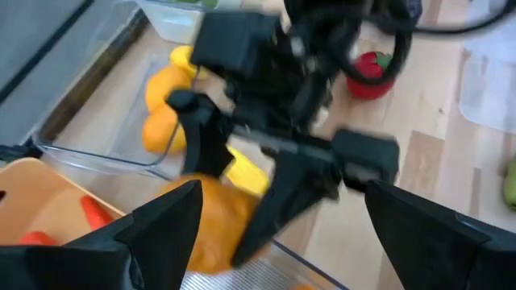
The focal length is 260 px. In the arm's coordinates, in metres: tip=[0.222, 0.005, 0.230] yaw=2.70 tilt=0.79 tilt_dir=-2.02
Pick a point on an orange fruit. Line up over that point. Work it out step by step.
Orange fruit: at (171, 79)
Where the gripper would land: (277, 215)
Error right in the picture ≈ -0.137 m
Error up in the picture ≈ 0.219 m
Picture right, in the arm's axes = (cos(yaw), sin(yaw)) = (cos(2.70), sin(2.70)) = (-0.904, 0.427)
Picture up, in the arm's axes = (-sin(yaw), cos(yaw)) = (-0.427, -0.904)
Move = error right × picture right + error up × picture up = -0.137 × (-0.904, 0.427) + 0.219 × (-0.427, -0.904) = (0.030, -0.256) m
Target = tip + move = (0.222, 0.005) + (0.030, -0.256) = (0.252, -0.251) m
Distance to move = √(0.030² + (-0.256)²) = 0.258 m
Already lined up (within 0.02 m)? 0.258 ≥ 0.02, so no
